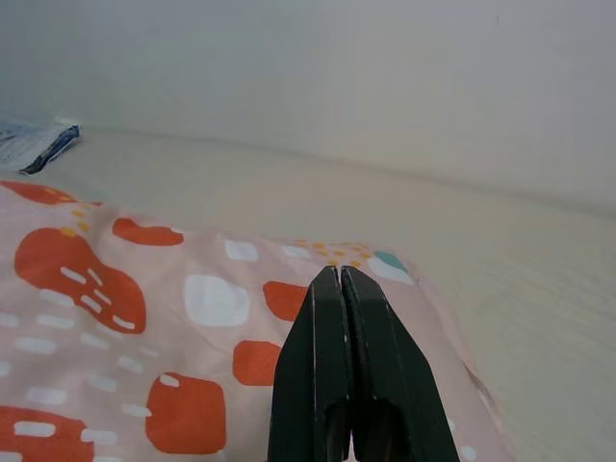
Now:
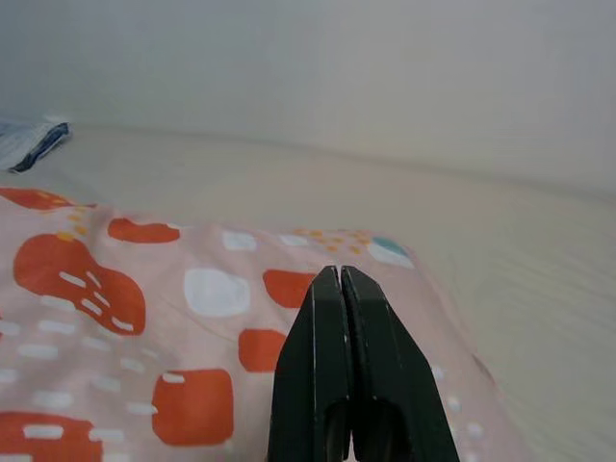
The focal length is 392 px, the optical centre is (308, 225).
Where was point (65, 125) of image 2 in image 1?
[76, 128]
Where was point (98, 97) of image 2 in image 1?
[110, 102]
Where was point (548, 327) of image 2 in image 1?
[549, 347]
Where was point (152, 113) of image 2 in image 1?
[162, 118]
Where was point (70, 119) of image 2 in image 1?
[81, 122]
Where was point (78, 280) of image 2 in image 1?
moved
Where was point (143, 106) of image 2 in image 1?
[153, 112]
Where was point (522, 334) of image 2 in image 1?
[522, 353]
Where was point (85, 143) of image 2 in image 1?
[95, 147]
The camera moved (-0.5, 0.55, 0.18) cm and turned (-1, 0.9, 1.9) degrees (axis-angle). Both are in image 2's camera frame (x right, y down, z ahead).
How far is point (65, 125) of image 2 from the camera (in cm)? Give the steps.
Same point in image 1: (76, 128)
Lens distortion: small
Without the rotation = (76, 128) rotated by (1, -0.9, -1.9) degrees = (63, 128)
Disparity in y = 128 - 125 = 3 px, too small to triangulate
Depth ≈ 85.6 cm
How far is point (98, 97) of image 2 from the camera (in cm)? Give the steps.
Same point in image 1: (110, 102)
Lens distortion: small
Without the rotation = (110, 102) rotated by (1, -0.9, -1.9) degrees = (97, 100)
Disparity in y = 100 - 97 = 3 px, too small to triangulate
Depth ≈ 84.9 cm
